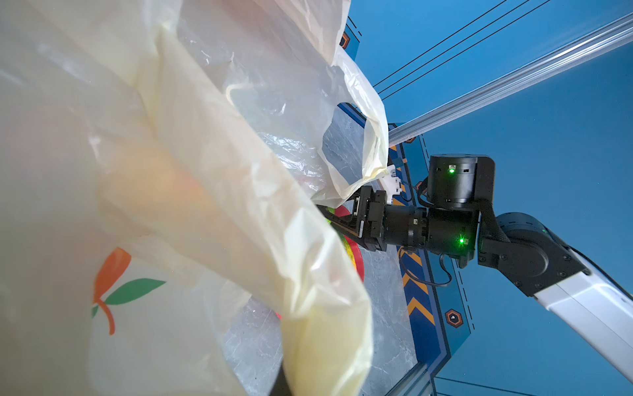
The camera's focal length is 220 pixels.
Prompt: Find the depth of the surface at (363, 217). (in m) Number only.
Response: 0.307

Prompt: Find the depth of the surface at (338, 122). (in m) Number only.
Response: 0.659

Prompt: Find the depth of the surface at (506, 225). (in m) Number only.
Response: 0.267

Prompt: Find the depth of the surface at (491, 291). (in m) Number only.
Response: 0.621

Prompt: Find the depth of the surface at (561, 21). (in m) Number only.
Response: 0.527

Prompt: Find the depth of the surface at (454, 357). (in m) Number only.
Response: 0.647

